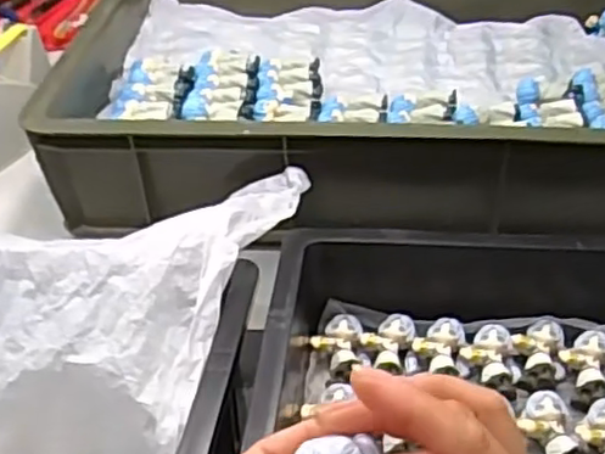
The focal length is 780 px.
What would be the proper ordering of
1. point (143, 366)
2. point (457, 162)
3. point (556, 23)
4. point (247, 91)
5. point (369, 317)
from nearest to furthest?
point (143, 366) < point (369, 317) < point (457, 162) < point (247, 91) < point (556, 23)

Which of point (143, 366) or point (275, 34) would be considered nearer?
point (143, 366)

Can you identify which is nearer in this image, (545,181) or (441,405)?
(441,405)

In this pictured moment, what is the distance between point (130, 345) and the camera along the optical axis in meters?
0.435

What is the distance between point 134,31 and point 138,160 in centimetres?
25.0

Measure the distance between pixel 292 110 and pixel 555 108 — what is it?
23.0 cm

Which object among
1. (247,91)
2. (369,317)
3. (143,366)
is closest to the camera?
(143,366)

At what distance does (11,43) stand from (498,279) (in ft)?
1.645

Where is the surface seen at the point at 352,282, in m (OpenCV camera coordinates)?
(0.040, 0.044, 0.609)

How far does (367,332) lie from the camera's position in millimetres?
541

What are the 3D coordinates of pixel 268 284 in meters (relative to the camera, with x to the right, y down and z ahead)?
(-0.021, 0.037, 0.506)

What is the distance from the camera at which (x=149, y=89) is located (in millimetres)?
719

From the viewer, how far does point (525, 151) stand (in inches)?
23.04

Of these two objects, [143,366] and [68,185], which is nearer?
[143,366]

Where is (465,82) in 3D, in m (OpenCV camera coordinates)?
(0.157, -0.139, 0.749)

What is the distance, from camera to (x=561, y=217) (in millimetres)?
627

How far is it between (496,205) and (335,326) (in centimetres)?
17.6

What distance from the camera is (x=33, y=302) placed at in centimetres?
45.3

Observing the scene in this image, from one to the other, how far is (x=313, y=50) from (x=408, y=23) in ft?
0.361

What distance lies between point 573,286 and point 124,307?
12.80 inches

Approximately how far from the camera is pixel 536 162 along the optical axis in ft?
1.945

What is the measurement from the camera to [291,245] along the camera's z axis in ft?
1.727

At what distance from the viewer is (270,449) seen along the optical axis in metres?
0.271
